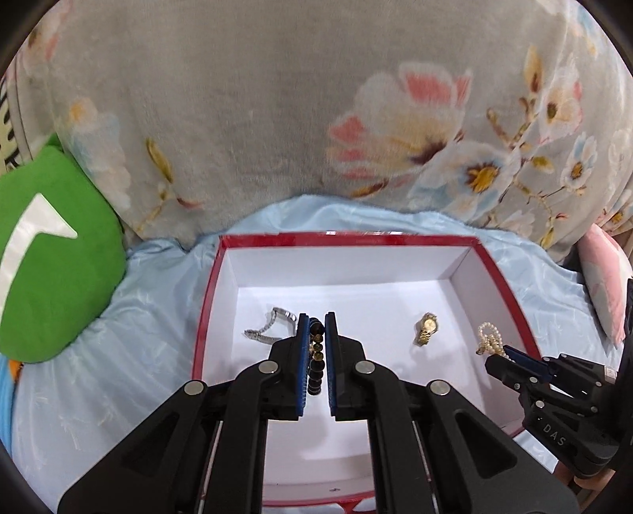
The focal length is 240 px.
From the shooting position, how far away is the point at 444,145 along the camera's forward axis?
0.906 ft

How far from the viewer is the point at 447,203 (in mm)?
365

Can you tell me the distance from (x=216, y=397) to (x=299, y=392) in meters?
0.027

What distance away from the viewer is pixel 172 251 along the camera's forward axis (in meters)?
0.355

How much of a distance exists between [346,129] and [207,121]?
161 millimetres

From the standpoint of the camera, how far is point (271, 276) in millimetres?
292

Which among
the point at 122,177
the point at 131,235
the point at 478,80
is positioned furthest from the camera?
the point at 131,235

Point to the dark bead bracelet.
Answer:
(317,355)

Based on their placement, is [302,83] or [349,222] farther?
[349,222]

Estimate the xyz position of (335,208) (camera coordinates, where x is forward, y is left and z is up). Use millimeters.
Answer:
(346, -27, 69)

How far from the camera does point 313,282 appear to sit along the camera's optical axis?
1.018 feet

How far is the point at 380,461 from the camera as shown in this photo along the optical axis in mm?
38

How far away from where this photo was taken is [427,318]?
280mm

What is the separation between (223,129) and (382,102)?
18.3 centimetres

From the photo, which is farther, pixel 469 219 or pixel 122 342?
pixel 469 219

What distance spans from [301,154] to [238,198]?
10.8cm

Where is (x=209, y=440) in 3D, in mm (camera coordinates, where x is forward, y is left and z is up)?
(49, 30, -51)

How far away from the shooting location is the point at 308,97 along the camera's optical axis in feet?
0.726
